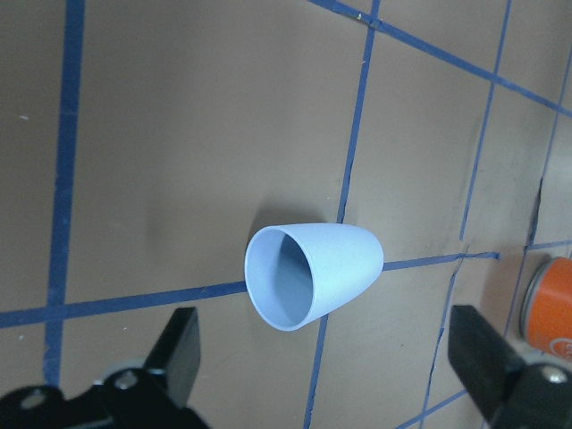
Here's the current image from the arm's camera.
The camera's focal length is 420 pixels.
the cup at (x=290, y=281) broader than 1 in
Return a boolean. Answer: true
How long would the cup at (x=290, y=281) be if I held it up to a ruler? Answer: 4.6 in
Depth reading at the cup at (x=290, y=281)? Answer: 14.2 in
